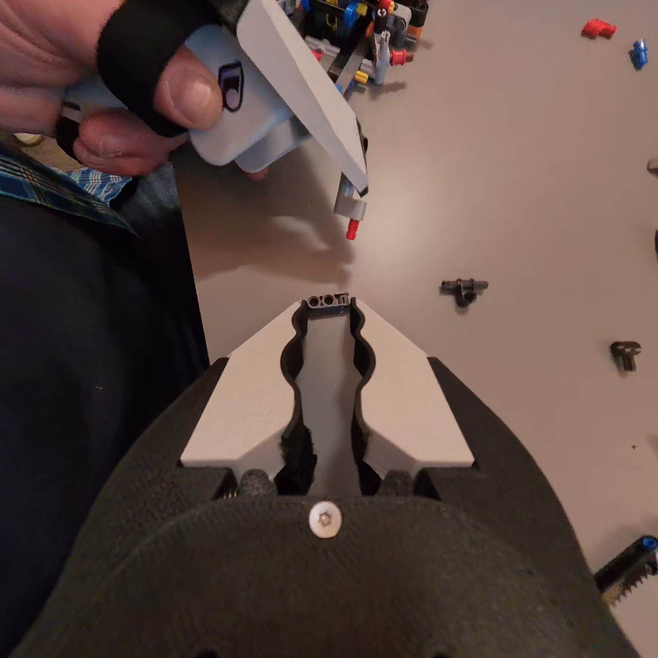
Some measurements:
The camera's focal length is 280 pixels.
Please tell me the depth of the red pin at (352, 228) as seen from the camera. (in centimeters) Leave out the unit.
13.5
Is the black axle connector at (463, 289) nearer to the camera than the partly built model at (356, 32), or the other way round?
black axle connector
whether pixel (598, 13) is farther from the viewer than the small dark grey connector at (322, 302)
yes
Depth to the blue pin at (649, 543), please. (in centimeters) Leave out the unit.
12.7
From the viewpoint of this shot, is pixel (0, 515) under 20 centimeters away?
yes
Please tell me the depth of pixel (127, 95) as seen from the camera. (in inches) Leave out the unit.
4.0
